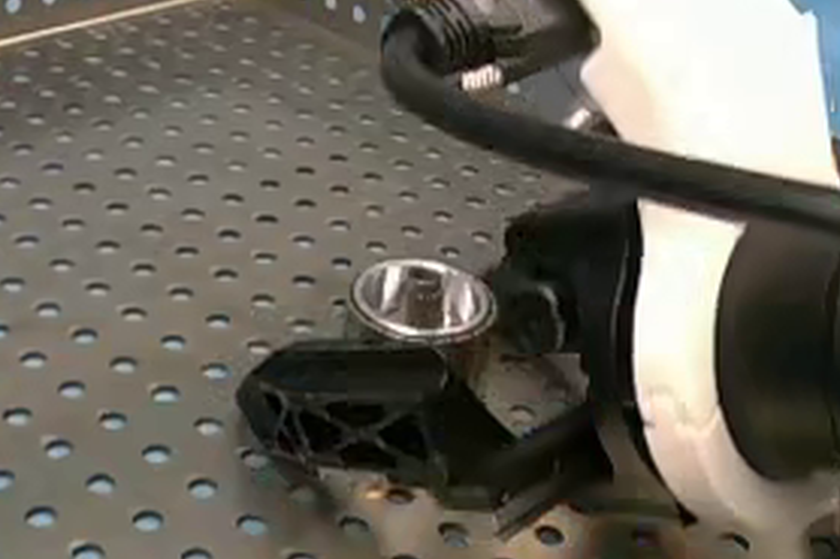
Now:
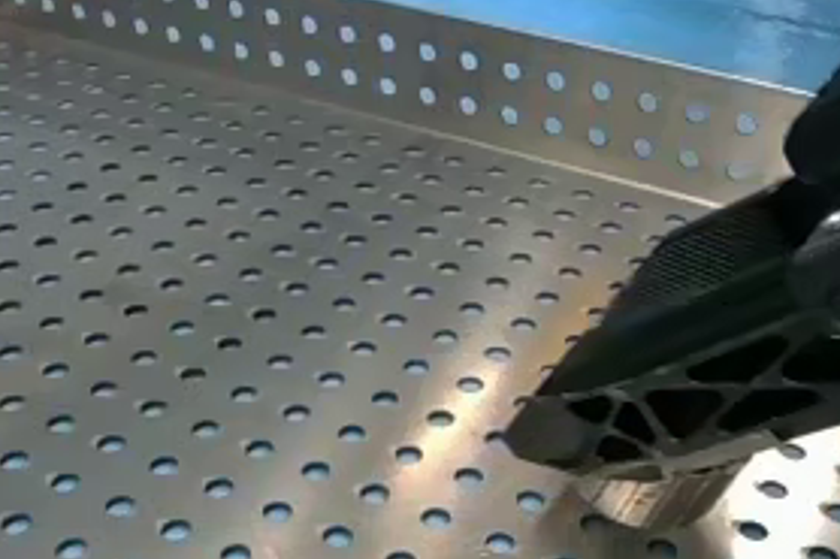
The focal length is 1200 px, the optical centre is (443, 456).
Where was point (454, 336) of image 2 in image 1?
hidden
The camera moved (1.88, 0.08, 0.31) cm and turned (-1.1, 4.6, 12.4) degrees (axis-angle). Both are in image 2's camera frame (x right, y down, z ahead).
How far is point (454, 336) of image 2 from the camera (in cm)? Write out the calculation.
Same point in image 1: hidden, so can't triangulate
Depth ≈ 30.8 cm
